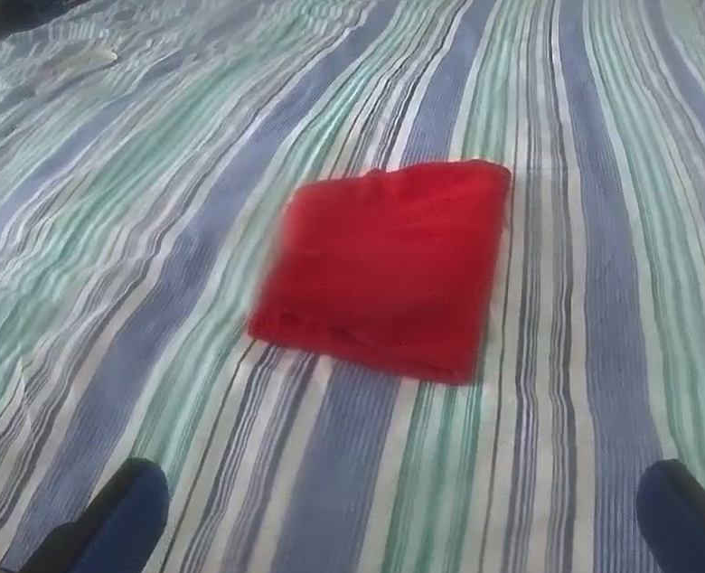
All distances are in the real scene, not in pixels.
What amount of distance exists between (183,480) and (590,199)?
0.465 metres

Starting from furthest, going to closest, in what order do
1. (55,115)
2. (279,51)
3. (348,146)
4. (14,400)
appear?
(279,51) > (55,115) > (348,146) > (14,400)

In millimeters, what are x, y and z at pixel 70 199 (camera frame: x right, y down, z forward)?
(-347, -107, 616)

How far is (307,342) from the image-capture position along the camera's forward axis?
0.436 metres

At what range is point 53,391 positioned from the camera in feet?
1.369

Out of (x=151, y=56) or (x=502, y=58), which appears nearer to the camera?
(x=502, y=58)

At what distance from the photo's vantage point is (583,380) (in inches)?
15.74

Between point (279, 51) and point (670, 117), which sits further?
point (279, 51)

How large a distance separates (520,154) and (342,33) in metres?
0.534

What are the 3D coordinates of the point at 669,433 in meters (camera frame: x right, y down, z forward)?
(0.233, 0.109, 0.355)

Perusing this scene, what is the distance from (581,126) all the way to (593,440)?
17.81 inches

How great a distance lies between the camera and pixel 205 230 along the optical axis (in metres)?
0.553

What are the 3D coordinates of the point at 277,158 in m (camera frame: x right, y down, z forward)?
(-0.089, -0.148, 0.633)

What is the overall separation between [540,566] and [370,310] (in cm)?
22.3

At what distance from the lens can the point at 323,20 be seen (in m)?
1.032

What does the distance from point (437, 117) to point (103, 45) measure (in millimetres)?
823

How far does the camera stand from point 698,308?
0.428 m

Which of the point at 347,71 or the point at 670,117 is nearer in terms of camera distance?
the point at 670,117

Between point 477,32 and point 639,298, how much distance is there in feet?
2.291

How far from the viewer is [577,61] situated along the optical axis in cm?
83.3

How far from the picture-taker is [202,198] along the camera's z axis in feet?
1.938

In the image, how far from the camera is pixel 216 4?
1.175 meters

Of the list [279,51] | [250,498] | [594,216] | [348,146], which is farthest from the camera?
[279,51]
